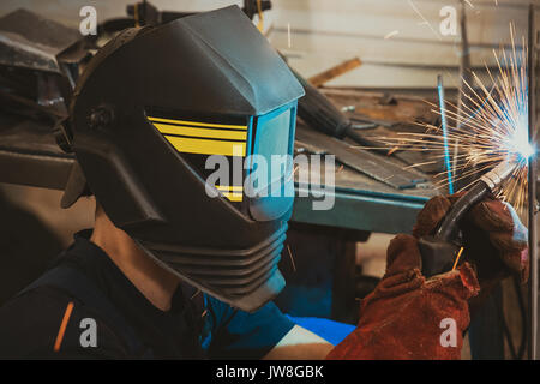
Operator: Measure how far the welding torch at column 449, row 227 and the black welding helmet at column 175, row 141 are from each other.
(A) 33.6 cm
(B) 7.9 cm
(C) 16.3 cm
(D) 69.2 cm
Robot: A
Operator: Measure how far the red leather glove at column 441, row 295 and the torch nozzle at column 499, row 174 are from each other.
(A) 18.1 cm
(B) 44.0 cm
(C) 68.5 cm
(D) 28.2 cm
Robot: A
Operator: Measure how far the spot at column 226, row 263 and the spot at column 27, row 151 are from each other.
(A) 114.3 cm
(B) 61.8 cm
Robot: B
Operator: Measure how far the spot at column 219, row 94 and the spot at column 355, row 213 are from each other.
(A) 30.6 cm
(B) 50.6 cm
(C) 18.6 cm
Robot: B
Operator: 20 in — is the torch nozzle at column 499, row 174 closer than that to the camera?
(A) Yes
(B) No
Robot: B
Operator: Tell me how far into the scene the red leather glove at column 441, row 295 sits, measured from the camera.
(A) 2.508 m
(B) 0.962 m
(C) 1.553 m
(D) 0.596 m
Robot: B
